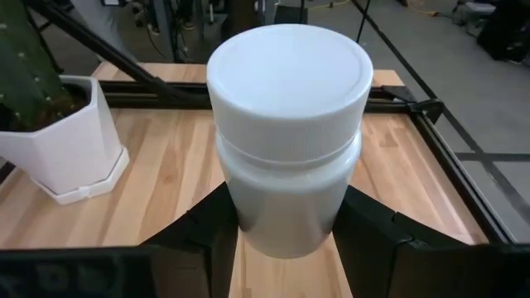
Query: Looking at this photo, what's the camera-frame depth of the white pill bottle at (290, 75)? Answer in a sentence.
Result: From where the picture was taken, the white pill bottle at (290, 75) is about 5.4 centimetres away.
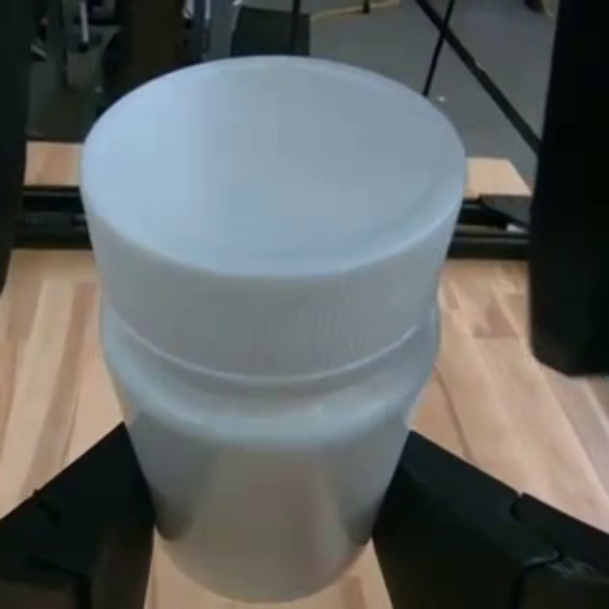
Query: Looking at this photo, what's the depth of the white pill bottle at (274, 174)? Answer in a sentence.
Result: From where the picture was taken, the white pill bottle at (274, 174) is about 5.5 centimetres away.
